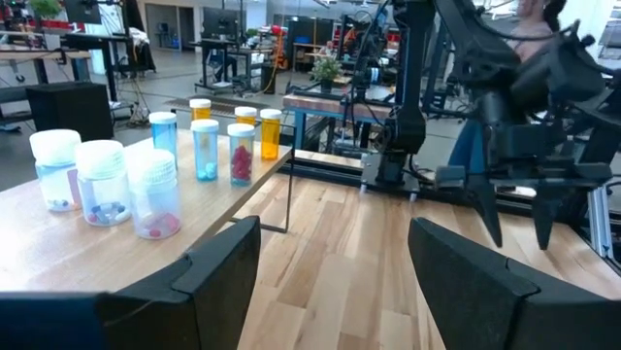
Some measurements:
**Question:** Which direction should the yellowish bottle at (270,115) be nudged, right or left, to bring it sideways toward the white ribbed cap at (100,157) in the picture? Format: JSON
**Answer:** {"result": "left"}

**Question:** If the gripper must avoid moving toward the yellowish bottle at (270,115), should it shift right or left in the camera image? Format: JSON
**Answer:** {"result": "right"}

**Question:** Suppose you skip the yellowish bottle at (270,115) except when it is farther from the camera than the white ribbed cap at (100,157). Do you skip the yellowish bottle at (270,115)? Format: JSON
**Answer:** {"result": "no"}

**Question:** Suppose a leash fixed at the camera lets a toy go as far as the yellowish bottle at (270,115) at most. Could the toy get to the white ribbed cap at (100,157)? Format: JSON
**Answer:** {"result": "yes"}

